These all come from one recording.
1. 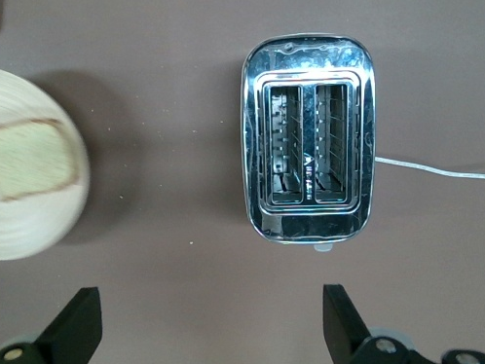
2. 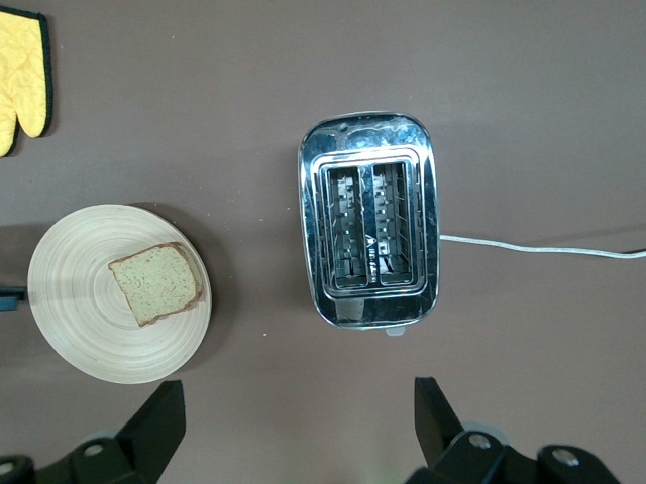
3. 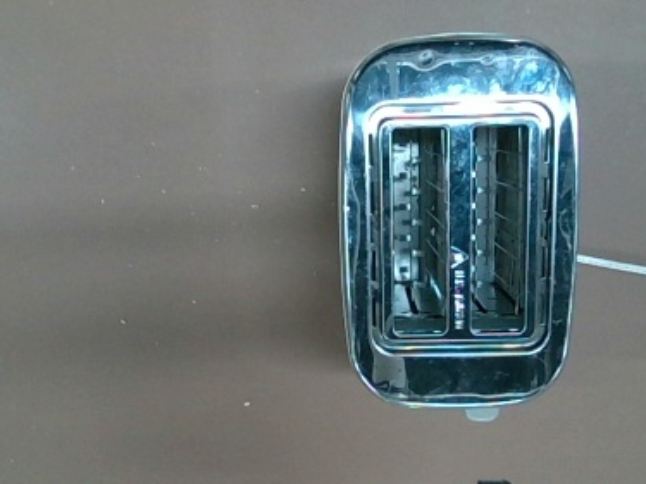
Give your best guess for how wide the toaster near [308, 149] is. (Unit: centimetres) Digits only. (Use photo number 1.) 15.4
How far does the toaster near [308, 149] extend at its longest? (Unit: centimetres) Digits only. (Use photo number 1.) 24.6
